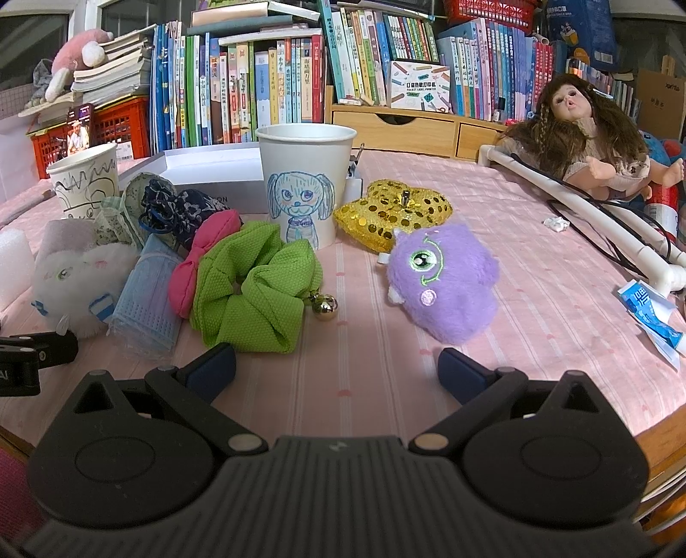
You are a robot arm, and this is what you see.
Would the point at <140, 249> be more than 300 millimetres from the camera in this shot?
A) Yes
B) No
B
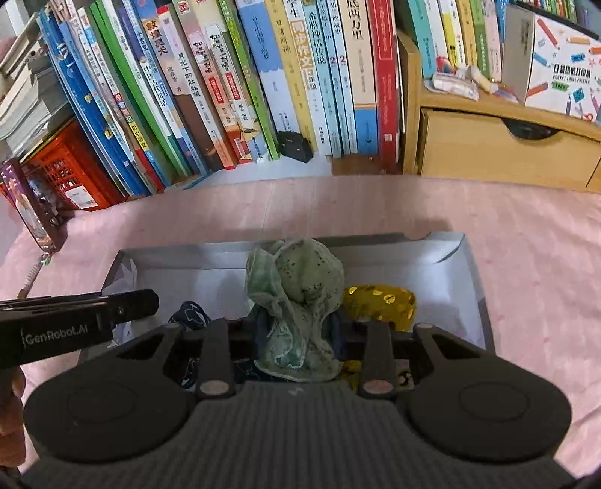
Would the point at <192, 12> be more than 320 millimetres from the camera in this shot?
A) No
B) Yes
A
